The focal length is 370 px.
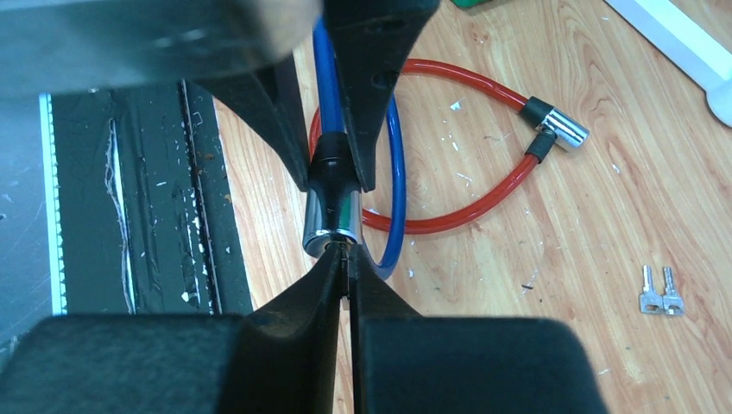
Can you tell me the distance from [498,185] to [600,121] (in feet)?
0.424

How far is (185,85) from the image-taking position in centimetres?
36.2

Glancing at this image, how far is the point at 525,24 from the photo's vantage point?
379 millimetres

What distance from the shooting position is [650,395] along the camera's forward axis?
300mm

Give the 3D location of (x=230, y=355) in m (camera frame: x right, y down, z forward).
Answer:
(-0.012, 0.014, 0.034)

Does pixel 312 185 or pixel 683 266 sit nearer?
pixel 312 185

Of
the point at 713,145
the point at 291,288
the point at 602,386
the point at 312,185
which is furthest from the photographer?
the point at 713,145

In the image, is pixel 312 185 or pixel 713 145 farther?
pixel 713 145

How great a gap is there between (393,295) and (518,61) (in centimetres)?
35.5

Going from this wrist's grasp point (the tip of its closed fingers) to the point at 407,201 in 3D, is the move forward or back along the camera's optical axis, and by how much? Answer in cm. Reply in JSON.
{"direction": "forward", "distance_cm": 18.5}

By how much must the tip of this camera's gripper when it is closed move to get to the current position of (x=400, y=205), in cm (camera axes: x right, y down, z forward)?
(3.8, -1.9, 16.7)

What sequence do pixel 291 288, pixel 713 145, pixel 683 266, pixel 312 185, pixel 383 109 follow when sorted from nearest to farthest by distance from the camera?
pixel 291 288 < pixel 383 109 < pixel 312 185 < pixel 683 266 < pixel 713 145

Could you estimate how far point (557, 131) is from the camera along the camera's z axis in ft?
1.083

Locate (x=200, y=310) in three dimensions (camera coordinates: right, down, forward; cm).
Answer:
(-13.6, 8.8, 31.0)

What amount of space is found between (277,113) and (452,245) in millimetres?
242

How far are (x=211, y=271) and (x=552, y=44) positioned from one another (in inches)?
15.61

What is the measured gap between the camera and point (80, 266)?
1.026 ft

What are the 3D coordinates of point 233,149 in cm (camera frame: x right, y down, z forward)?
(-12.0, -5.1, 34.3)

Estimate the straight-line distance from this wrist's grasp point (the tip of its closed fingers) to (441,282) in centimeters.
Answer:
19.0

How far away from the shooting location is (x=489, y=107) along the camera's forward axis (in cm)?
35.7

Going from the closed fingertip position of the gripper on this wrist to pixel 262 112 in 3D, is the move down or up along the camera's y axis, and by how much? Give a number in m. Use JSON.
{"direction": "up", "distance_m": 0.049}

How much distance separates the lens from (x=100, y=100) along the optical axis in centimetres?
34.9

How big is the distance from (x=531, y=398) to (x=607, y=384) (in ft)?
1.165

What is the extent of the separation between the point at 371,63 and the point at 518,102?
0.292 m

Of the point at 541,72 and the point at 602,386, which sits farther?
the point at 541,72

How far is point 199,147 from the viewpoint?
1.138ft

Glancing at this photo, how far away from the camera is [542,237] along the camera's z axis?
1.078 ft
